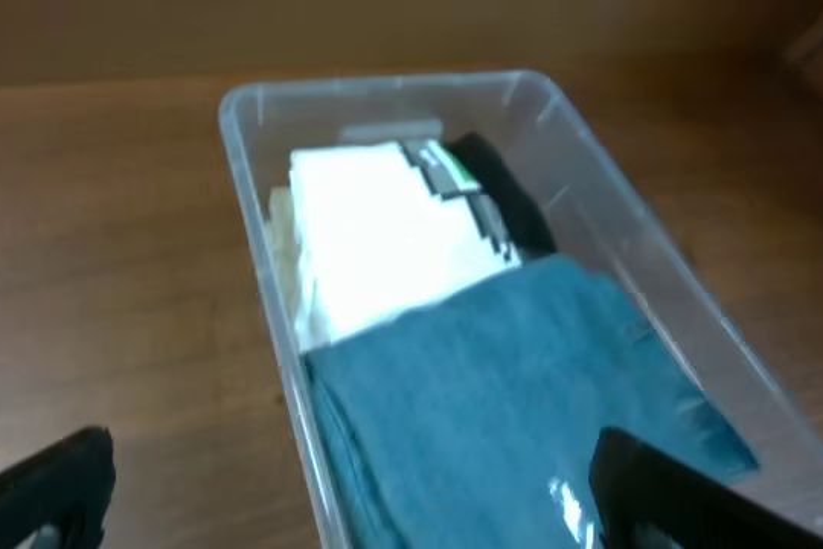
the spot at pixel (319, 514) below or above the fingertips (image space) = Below.
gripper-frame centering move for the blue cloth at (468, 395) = Right: 60 millimeters, then down: 102 millimeters.
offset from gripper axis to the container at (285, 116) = Left: 54 millimeters, then up: 16 millimeters.
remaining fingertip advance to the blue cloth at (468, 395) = 139 millimeters.
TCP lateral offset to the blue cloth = Right: 60 millimeters.
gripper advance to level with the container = 315 millimeters.
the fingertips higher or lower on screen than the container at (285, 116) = Lower.
